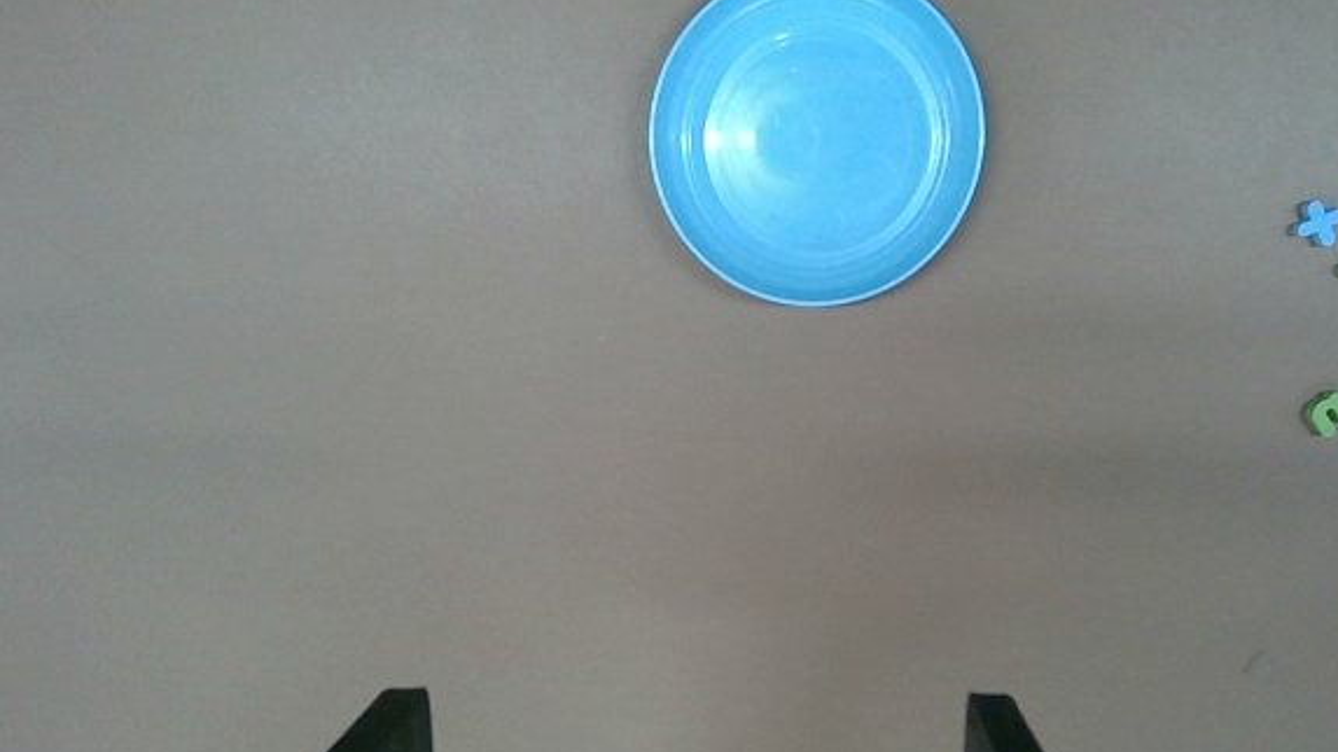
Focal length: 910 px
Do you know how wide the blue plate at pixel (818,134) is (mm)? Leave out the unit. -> 200
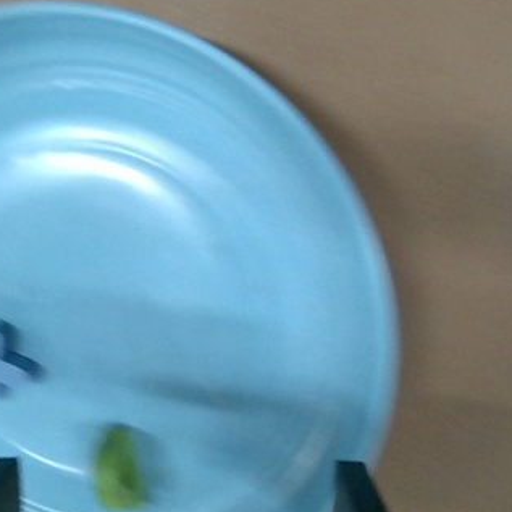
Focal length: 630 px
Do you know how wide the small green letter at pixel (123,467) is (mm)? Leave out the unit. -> 16
